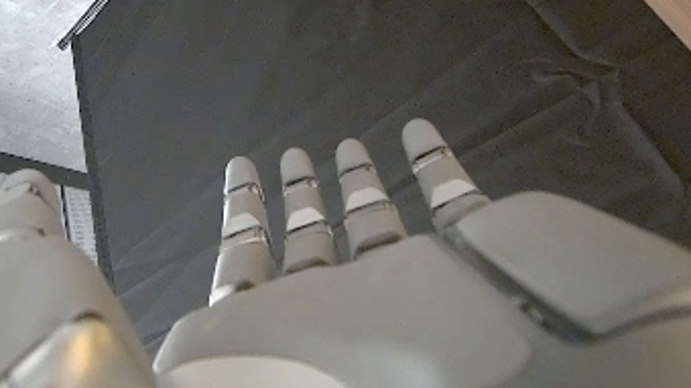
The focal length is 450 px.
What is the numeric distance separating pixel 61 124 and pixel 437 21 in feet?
4.295

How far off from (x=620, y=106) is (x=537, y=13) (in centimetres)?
13.0

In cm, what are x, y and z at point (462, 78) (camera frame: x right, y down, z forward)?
(13.4, -13.1, 59.1)

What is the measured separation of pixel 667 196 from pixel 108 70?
3.067ft

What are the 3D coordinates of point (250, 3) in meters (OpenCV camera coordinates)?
(-0.166, -0.310, 0.761)

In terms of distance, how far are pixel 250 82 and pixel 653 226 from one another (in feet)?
1.711

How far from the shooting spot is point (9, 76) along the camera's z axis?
43.55 inches

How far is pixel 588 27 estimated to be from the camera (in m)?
0.552

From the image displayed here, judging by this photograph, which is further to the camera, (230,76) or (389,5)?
(230,76)

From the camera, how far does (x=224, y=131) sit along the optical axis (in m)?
0.724

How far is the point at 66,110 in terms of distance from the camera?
131.5 centimetres

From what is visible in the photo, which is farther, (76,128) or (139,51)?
(76,128)

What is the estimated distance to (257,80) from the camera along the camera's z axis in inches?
28.31

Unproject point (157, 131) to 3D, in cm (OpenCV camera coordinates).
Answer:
(-35.3, -10.8, 79.2)

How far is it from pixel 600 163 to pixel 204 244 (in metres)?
0.507

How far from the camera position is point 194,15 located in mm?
818

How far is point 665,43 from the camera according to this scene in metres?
0.525

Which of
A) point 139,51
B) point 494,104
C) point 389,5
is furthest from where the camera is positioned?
point 139,51

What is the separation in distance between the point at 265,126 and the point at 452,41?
0.281 metres

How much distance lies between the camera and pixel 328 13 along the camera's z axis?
69.0cm

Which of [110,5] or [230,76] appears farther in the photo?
[110,5]

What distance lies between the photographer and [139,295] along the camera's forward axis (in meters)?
0.722

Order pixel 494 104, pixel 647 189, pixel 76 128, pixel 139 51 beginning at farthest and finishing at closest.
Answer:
pixel 76 128, pixel 139 51, pixel 494 104, pixel 647 189
